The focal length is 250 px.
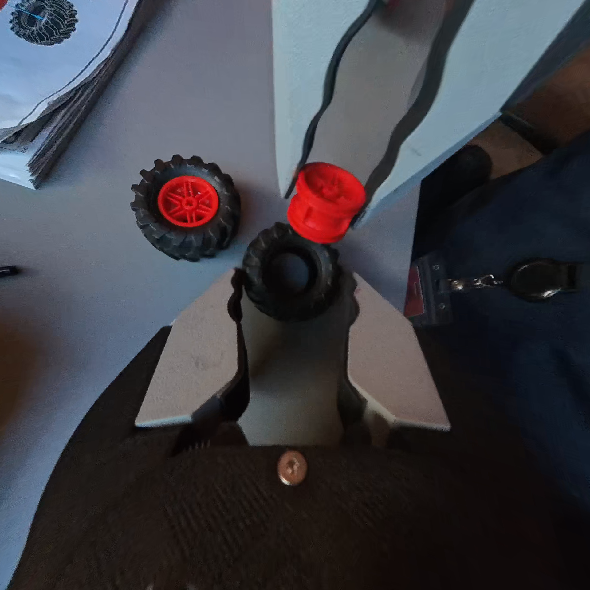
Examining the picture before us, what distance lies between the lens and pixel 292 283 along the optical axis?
0.141 metres

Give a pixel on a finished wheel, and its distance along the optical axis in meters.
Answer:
(185, 207), 0.133 meters

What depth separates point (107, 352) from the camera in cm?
13.0

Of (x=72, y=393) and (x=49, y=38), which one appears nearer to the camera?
(x=72, y=393)

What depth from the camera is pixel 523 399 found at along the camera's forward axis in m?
0.185

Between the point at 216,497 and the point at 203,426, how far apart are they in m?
0.021

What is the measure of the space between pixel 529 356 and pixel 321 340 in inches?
6.22

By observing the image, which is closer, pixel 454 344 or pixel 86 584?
pixel 86 584

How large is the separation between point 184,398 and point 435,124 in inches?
4.52

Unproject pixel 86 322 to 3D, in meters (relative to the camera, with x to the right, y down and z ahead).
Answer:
(-0.110, 0.015, 0.131)

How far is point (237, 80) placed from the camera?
0.614 feet

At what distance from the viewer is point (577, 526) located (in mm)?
176

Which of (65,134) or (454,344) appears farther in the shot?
(454,344)

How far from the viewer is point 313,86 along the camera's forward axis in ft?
0.267

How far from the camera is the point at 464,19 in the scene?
2.55 inches

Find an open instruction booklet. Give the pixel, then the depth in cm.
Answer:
(48, 80), 14.6 cm

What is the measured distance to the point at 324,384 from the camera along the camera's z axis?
0.493ft

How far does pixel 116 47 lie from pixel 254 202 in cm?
13.4

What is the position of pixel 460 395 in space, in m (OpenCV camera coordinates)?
(0.045, 0.028, 0.068)

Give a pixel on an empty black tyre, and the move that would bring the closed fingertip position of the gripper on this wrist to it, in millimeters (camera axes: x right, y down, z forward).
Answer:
[289,271], offset (-3, 1, -10)

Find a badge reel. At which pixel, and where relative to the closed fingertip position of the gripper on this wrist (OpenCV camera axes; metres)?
[539,282], offset (0.172, 0.006, 0.022)
